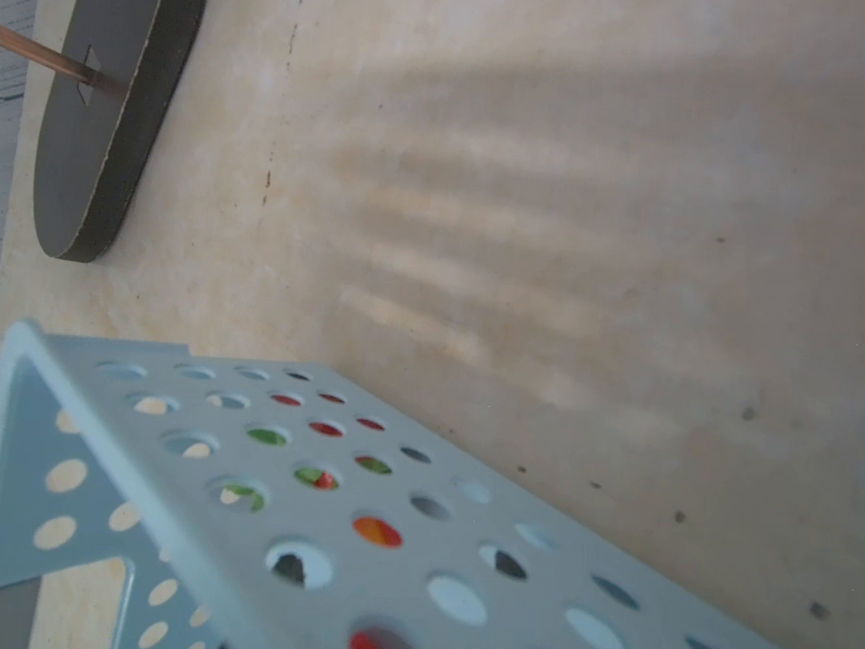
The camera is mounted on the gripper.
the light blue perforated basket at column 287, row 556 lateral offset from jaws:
1.4 cm to the left
